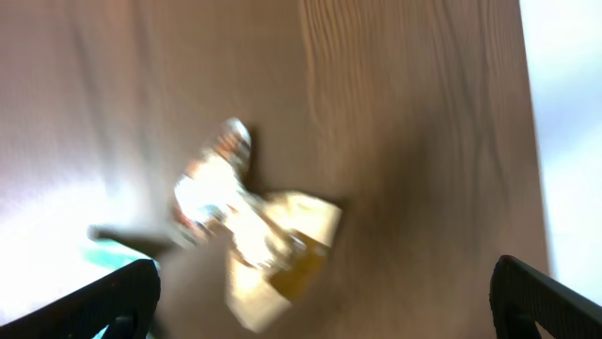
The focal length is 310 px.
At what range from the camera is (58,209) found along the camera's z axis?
0.317 meters

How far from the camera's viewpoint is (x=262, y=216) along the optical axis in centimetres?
32.4

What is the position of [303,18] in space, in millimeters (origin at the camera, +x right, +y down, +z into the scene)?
(0, -192, 384)

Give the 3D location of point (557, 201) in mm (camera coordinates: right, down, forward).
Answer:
(381, 46, 452)

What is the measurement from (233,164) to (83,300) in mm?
250

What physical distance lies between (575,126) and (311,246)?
1.319 ft

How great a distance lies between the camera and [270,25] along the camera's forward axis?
0.374 metres

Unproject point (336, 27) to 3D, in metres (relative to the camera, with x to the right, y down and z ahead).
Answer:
(0.043, -0.184, 0.394)

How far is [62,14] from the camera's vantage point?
1.054ft

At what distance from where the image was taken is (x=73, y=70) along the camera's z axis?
323 millimetres

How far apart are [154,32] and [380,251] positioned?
381 mm

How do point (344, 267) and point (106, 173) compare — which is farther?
point (344, 267)

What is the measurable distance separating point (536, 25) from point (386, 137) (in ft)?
0.985

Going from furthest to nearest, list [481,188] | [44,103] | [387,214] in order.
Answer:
1. [481,188]
2. [387,214]
3. [44,103]

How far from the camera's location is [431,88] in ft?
1.394

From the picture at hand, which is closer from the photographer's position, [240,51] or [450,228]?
[240,51]

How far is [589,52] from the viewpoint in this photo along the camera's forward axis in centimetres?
39.6

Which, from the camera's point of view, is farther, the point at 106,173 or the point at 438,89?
the point at 438,89

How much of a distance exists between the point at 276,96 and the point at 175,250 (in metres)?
0.213

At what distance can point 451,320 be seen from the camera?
0.424 meters

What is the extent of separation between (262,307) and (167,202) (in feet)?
0.507

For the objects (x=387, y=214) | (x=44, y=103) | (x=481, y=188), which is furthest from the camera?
(x=481, y=188)

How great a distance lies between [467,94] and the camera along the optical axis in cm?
43.8
